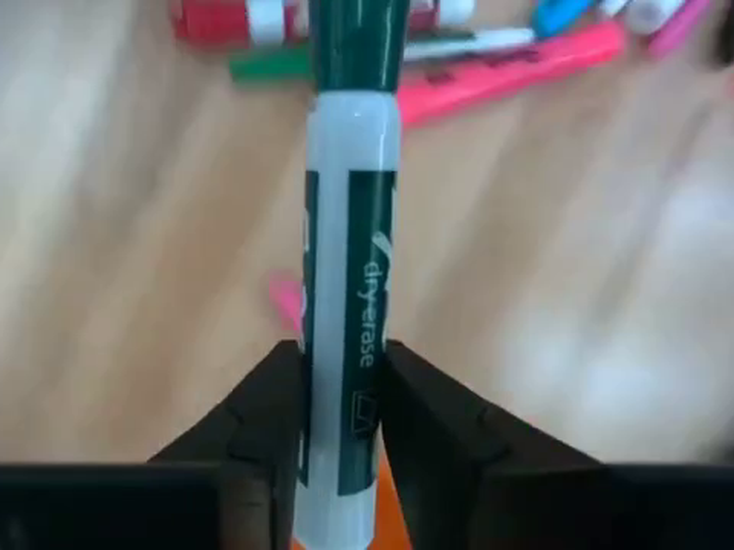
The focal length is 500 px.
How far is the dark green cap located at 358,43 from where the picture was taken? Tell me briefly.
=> 3.2 inches or so.
